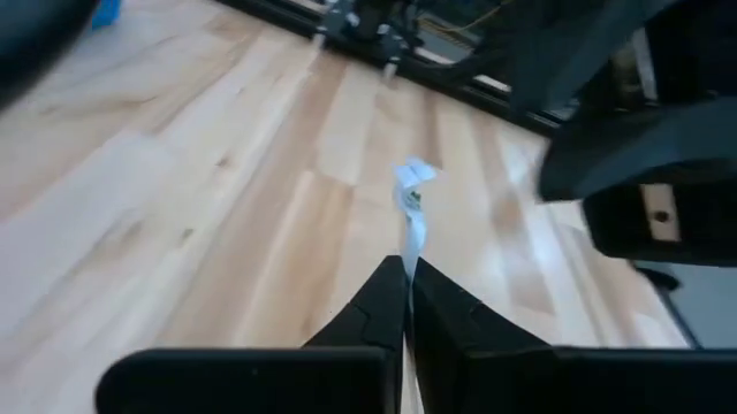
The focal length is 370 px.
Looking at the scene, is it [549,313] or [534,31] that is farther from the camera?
[549,313]

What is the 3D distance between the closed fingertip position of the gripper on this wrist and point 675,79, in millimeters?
117

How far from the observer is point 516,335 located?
0.205ft

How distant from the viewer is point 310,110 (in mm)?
378

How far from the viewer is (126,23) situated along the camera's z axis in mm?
374

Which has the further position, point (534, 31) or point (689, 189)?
point (689, 189)

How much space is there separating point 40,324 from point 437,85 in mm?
508

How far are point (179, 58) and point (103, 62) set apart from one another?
0.07m

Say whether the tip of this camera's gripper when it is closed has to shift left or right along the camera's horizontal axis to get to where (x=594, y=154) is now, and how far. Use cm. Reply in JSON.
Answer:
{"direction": "right", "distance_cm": 5.3}

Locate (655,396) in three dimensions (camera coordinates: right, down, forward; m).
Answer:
(0.028, 0.018, 0.036)

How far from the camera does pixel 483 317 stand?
6.8 cm

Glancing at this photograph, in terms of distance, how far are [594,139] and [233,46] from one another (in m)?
0.42

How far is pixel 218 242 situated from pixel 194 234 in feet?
0.05

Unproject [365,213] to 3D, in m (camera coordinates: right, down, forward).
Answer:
(-0.004, 0.002, 0.294)

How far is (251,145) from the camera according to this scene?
0.30 meters

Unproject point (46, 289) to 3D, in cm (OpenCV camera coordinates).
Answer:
(-15.2, 3.7, 17.3)

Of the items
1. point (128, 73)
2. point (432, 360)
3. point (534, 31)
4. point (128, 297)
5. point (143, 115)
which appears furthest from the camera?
point (128, 73)

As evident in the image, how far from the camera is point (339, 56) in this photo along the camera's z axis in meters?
0.51

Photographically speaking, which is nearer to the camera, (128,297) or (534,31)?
(534,31)

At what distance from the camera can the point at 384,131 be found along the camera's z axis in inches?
15.80

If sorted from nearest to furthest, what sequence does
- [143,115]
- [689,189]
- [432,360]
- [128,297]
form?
[432,360] < [689,189] < [128,297] < [143,115]

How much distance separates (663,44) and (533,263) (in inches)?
8.97

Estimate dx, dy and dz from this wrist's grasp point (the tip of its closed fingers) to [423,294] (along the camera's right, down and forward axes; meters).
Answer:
(0.001, -0.001, -0.029)

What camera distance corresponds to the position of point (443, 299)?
0.252 feet

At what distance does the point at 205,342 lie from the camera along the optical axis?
181mm

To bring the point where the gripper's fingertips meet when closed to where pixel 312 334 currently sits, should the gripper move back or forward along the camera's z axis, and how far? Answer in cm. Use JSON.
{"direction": "forward", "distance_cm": 9.5}

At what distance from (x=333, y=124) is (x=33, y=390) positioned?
293 millimetres
